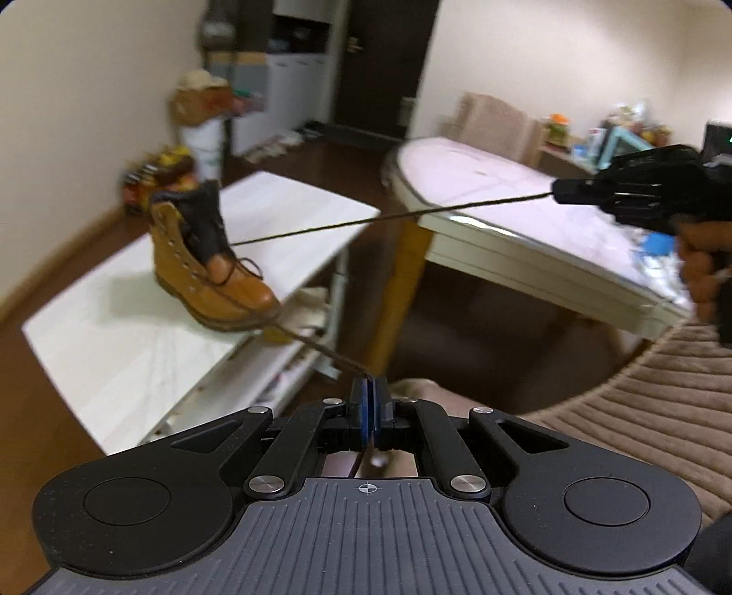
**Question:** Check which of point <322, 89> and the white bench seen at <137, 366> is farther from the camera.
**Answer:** point <322, 89>

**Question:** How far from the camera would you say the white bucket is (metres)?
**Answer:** 1.97

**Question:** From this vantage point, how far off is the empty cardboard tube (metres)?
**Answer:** not in the image

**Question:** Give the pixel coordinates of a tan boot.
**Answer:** <208, 270>

